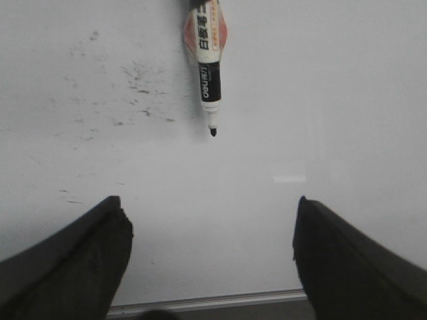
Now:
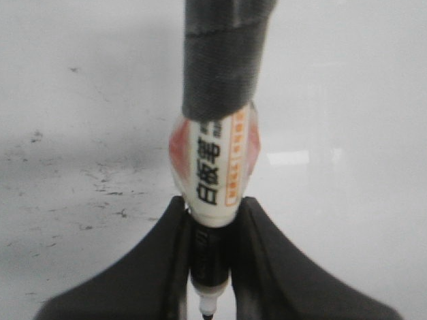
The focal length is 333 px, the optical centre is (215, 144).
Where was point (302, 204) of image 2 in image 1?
[285, 115]
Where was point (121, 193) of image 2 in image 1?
[148, 92]
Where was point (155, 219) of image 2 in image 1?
[171, 120]
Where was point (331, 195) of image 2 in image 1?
[308, 108]
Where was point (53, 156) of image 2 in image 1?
[103, 53]
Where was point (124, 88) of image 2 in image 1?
out of view
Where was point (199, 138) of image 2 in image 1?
moved
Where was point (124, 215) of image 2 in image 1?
[148, 114]
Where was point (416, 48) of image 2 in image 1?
out of view
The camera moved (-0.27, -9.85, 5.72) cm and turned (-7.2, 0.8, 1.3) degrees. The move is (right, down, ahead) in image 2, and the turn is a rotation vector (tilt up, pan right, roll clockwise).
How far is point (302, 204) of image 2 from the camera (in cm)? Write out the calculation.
Match in image 1: (285, 115)
Lens distortion: small
Without the rotation = (285, 115) rotated by (7.2, -0.8, -1.3) degrees = (280, 71)
Shift in y = 71 − 204 = -133 px
Pixels from centre = 71 − 144 = -73 px
Depth = (focal length × move down − pixels from centre × move ahead) ÷ shift = (333 × (-9.85) − (-73) × 5.72) ÷ (-133) = (-3280.05 − (-417.56)) ÷ (-133) = -2862.49 ÷ (-133) = 21.5 cm
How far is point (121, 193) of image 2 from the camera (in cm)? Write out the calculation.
Match in image 1: (148, 92)
Lens distortion: small
Without the rotation = (148, 92) rotated by (7.2, -0.8, -1.3) degrees = (140, 49)
Shift in y = 49 − 193 = -144 px
Pixels from centre = 49 − 144 = -95 px
Depth = (focal length × move down − pixels from centre × move ahead) ÷ shift = (333 × (-9.85) − (-95) × 5.72) ÷ (-144) = (-3280.05 − (-543.4)) ÷ (-144) = -2736.65 ÷ (-144) = 19.0 cm
